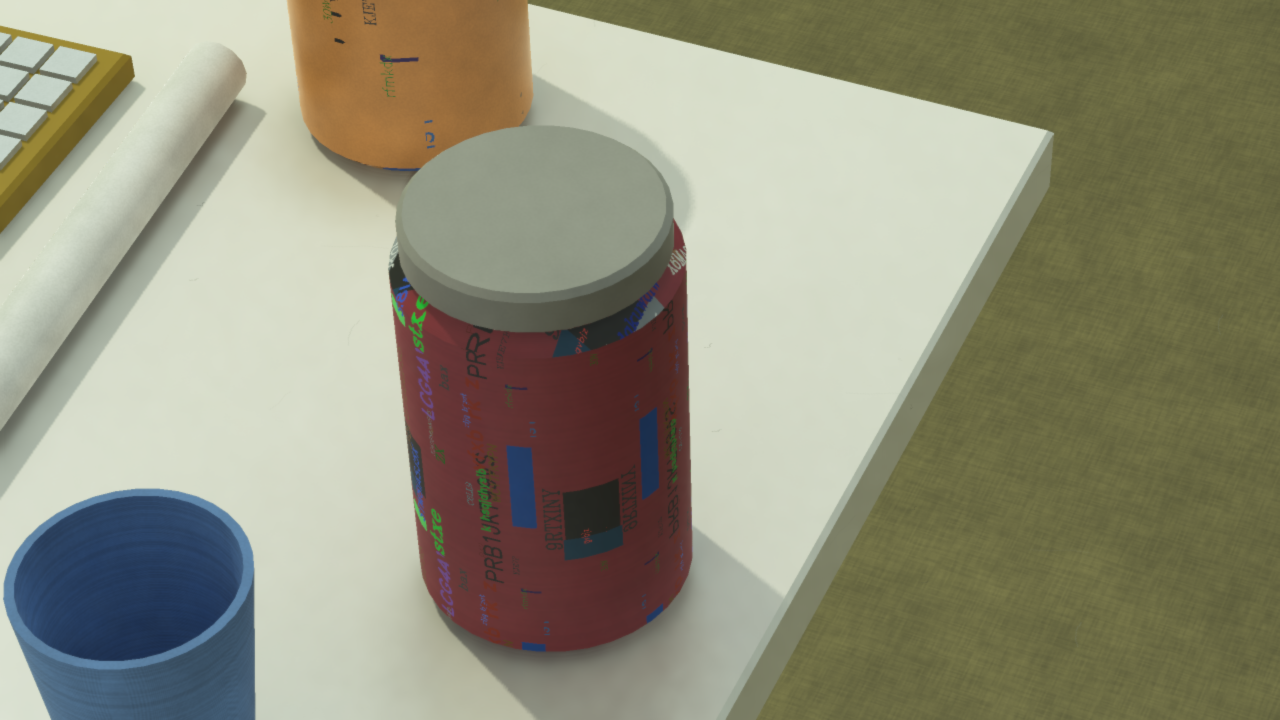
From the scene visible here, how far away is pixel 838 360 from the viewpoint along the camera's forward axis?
103.8 cm

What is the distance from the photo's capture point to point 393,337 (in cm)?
105.3

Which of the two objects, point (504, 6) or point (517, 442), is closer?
point (517, 442)

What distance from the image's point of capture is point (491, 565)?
91.1cm

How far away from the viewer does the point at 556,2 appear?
234.4 centimetres

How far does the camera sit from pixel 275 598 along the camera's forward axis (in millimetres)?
960

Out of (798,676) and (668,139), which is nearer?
(668,139)

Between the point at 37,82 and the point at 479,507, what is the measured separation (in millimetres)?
342

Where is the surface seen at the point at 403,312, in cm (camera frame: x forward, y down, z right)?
(86.8, -1.4, -6.9)

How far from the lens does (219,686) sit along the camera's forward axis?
0.834m

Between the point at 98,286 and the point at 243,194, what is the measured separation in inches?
3.10

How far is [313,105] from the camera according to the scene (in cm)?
111.7

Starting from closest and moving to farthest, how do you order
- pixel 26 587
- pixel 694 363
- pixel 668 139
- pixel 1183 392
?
pixel 26 587, pixel 694 363, pixel 668 139, pixel 1183 392

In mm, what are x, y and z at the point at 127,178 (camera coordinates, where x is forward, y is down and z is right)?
(1084, -66, -186)

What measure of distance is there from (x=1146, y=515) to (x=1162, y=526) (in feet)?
0.044

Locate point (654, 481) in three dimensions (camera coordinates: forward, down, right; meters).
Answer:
(0.903, 0.037, 0.004)

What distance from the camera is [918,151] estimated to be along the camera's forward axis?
1.123 m

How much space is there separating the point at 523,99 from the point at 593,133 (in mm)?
240

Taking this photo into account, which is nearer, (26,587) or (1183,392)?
(26,587)

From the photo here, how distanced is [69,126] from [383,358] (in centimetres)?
17.5

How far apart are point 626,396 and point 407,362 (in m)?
0.067

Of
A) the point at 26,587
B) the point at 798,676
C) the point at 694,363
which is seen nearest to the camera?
the point at 26,587

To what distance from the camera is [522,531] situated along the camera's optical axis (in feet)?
2.942
